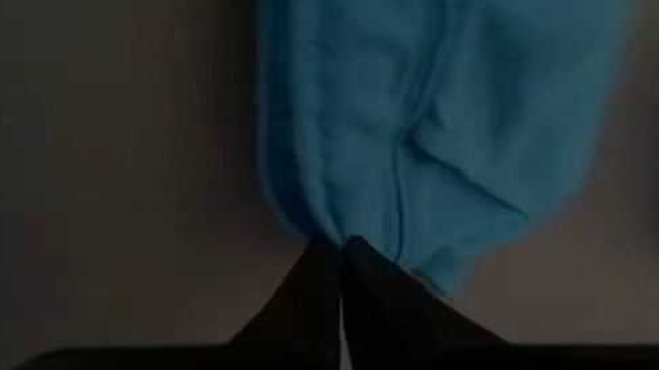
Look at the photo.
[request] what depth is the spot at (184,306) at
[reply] approx. 13.4 centimetres
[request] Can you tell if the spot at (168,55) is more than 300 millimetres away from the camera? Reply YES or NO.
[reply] NO
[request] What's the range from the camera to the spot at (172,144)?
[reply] approx. 12.7 centimetres
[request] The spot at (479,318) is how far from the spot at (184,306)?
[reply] approx. 16.3 centimetres
